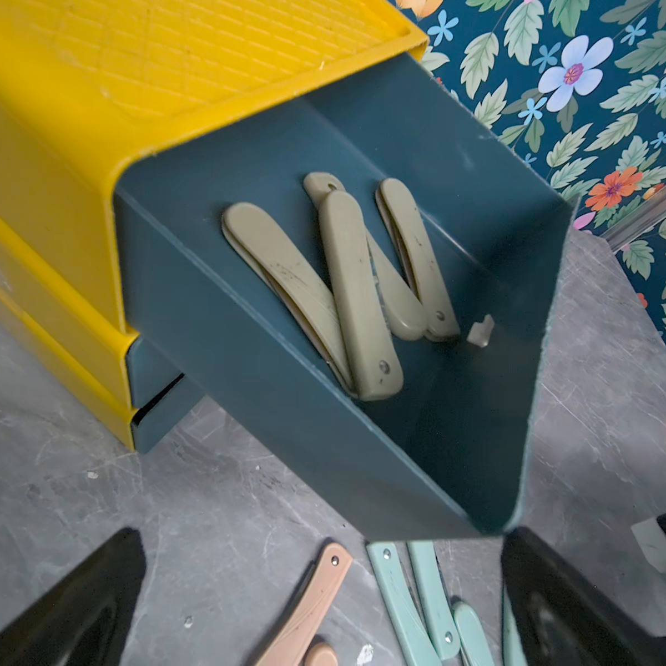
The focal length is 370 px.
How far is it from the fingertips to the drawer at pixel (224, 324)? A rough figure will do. around 6cm
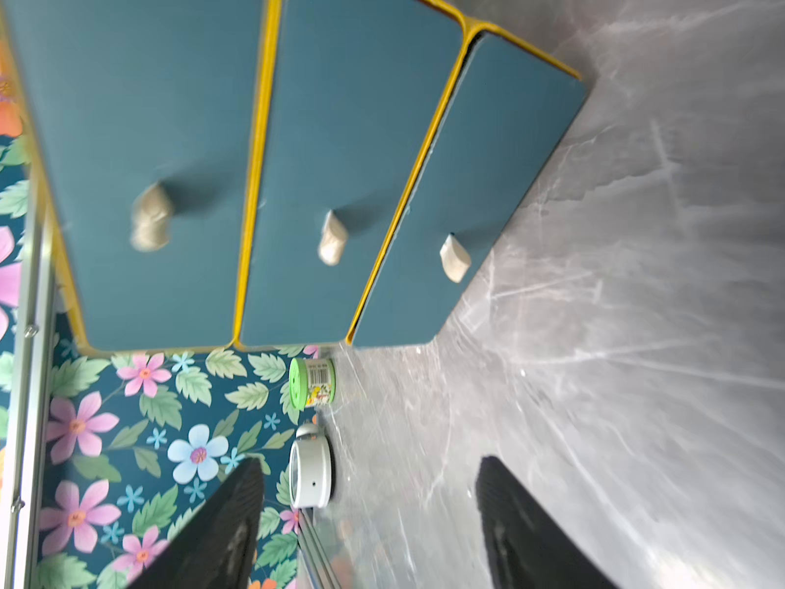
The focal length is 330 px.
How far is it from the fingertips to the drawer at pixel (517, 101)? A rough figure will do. around 16cm
